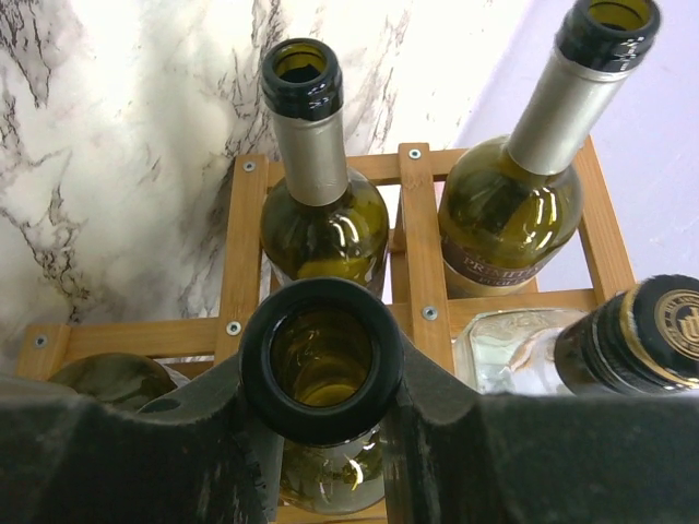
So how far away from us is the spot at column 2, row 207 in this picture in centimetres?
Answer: approx. 18 centimetres
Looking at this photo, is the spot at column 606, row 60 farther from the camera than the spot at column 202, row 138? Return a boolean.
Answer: false
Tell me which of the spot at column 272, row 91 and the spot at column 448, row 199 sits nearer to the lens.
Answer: the spot at column 272, row 91
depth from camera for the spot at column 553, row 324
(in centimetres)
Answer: approx. 18 centimetres
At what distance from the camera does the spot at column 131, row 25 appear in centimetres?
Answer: approx. 17 centimetres
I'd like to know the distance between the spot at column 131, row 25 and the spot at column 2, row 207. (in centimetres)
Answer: approx. 9 centimetres
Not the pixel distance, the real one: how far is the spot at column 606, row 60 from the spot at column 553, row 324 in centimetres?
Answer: approx. 10 centimetres
